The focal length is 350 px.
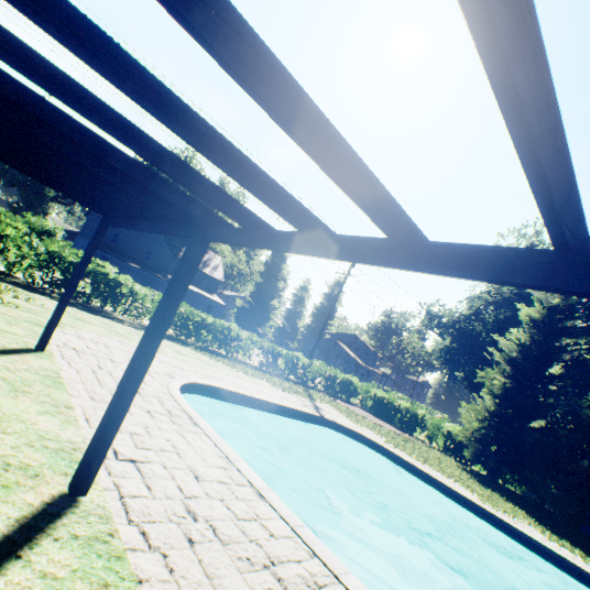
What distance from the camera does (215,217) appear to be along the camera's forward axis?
3.85 meters

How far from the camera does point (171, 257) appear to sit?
53.7m

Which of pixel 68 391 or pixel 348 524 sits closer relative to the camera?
pixel 68 391

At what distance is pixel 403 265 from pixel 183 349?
1516 cm

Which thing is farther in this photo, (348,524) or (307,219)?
(348,524)

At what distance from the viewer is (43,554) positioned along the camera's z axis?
2589 mm

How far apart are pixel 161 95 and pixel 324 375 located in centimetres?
2537

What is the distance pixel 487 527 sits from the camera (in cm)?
1121

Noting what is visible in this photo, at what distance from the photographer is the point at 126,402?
11.6 feet

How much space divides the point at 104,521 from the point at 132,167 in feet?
10.9

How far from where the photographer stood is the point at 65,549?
2715 mm

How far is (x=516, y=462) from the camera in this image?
17.5 meters

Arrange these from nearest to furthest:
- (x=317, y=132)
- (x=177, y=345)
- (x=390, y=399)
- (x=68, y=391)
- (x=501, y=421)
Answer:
1. (x=317, y=132)
2. (x=68, y=391)
3. (x=177, y=345)
4. (x=501, y=421)
5. (x=390, y=399)

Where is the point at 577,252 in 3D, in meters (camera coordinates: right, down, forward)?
(1.08, -0.16, 1.38)

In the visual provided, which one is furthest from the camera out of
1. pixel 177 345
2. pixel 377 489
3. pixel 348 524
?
pixel 177 345

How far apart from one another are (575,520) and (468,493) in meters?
9.83

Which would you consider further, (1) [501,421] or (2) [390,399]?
(2) [390,399]

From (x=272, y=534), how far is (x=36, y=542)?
2607 mm

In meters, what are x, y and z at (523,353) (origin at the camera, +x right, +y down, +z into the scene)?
(12.56, 3.29, 19.60)

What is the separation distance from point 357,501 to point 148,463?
1235 cm

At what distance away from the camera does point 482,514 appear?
37.5 feet

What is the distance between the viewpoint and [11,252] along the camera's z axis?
14.0 metres

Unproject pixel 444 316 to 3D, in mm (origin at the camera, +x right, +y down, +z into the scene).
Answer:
(16338, 2447, 39077)
